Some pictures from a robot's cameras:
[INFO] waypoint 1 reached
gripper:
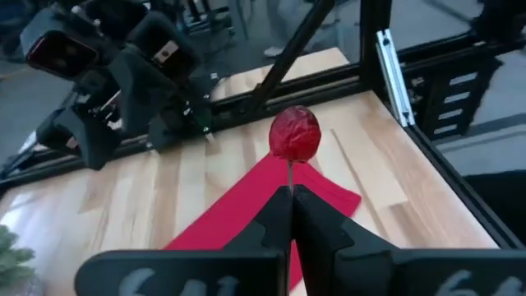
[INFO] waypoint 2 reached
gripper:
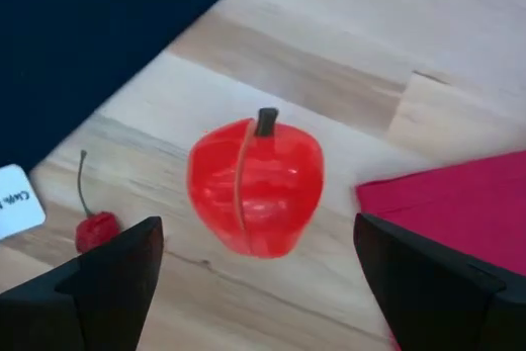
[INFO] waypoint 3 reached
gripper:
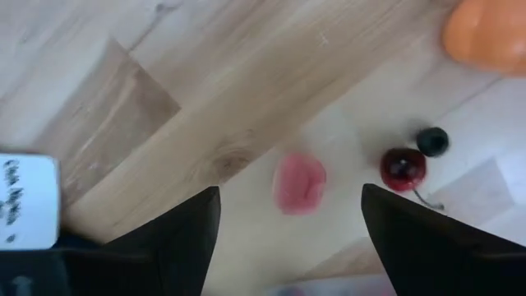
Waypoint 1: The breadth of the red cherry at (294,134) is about 2.0cm.
